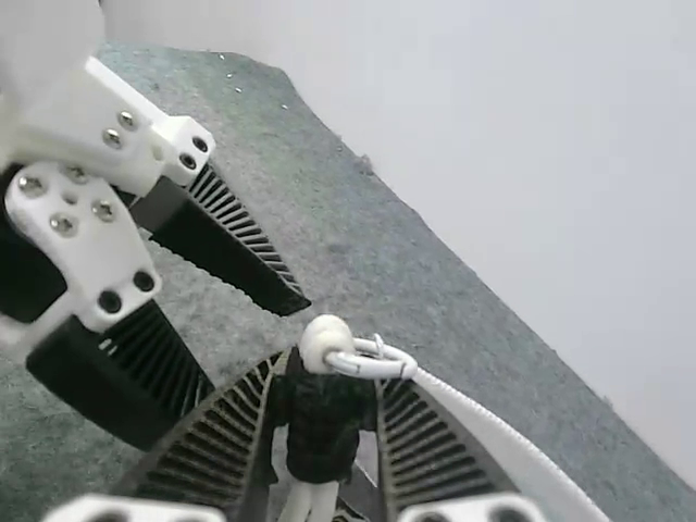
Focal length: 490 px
[INFO] the point at (440, 104) camera range: 53 centimeters
[INFO] depth at the point at (318, 394): 11 centimeters
[INFO] range to the point at (617, 404): 46 centimeters
[INFO] the point at (196, 83)-to-point at (194, 40) depth gap: 22 centimeters
[INFO] point-to-point distance the point at (318, 394)–the point at (194, 40): 84 centimeters
[INFO] measured depth of the point at (571, 141): 45 centimeters
[INFO] Euclidean distance the point at (571, 141) to the point at (617, 404): 25 centimeters
